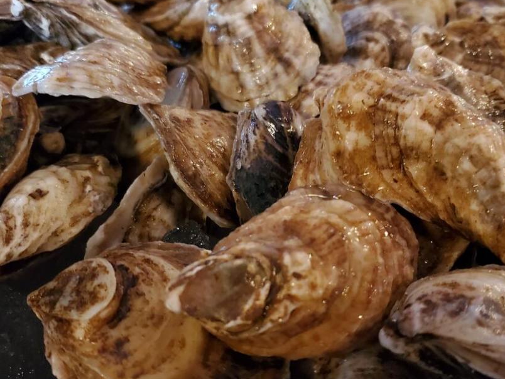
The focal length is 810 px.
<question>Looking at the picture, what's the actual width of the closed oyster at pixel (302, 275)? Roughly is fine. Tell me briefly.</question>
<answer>The closed oyster at pixel (302, 275): about 0.05m.</answer>
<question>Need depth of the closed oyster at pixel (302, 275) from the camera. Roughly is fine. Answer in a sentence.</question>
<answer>It's about 0.24m away.</answer>
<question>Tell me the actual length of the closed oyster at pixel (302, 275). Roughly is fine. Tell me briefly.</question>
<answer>0.08m, roughly.</answer>
